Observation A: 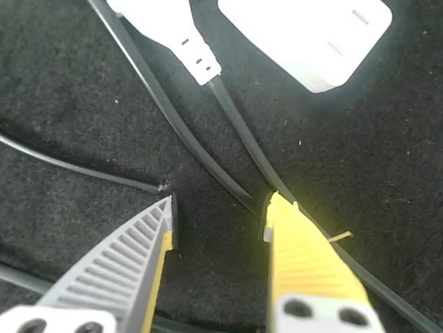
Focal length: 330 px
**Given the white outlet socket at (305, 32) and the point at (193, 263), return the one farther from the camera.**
point at (193, 263)

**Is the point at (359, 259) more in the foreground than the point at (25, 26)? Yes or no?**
no

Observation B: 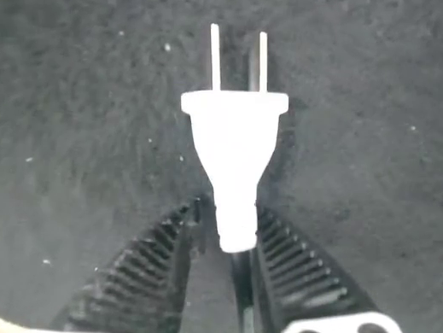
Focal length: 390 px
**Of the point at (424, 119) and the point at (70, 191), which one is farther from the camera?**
point at (70, 191)

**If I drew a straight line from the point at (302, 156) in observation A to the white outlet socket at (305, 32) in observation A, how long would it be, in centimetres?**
4.6

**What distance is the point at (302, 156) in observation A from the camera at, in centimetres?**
12.3

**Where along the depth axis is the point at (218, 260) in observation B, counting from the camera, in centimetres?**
13.3

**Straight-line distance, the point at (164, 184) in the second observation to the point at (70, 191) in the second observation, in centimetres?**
3.0

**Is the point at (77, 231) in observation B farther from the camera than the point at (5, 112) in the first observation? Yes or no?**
yes

